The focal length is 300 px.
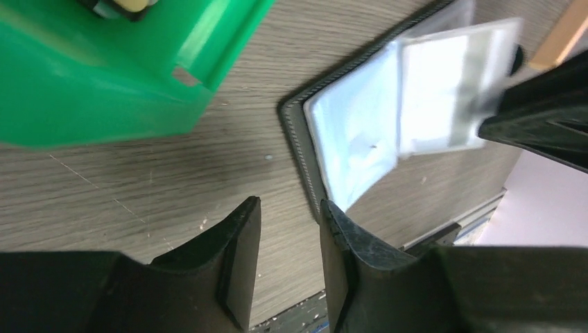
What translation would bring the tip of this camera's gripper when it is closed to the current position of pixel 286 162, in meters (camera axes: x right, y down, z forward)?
(-0.002, -0.021, 0.018)

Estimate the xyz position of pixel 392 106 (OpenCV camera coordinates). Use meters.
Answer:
(0.062, -0.039, 0.187)

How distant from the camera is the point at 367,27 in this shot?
156 millimetres

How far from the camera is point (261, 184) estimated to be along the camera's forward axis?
0.16m

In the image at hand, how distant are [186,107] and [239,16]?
28 millimetres

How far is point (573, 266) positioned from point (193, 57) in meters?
0.08

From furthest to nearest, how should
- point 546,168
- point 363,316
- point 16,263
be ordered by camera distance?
point 546,168 → point 363,316 → point 16,263

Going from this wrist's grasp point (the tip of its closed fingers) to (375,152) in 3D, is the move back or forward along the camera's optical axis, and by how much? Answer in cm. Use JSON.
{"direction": "forward", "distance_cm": 4.9}

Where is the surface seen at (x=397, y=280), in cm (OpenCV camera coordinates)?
(1.6, 1.7, 4.6)

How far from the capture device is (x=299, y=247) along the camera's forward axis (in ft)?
0.71

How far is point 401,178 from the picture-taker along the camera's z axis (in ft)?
0.88

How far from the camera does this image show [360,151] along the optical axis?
0.19 metres

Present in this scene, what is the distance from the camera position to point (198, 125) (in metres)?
0.12

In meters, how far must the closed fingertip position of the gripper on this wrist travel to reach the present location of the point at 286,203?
0.04

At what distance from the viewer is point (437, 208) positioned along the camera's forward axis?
37.1 centimetres

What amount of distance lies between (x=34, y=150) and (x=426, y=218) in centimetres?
36.9

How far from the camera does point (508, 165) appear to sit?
508mm

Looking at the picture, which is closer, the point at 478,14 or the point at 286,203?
the point at 286,203

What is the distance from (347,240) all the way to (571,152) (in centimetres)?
18.2

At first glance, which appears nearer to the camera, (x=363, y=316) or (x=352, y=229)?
(x=363, y=316)

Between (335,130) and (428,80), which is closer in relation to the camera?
(335,130)

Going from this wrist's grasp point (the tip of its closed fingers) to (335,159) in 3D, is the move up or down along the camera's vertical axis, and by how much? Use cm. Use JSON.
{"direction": "up", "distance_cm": 2.3}

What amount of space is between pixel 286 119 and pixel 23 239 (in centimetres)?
11.2

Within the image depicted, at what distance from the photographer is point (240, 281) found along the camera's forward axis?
3.81 inches

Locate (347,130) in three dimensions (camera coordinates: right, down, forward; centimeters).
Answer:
(3.0, -2.1, 16.9)

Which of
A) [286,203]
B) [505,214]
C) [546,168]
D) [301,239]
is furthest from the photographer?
[505,214]
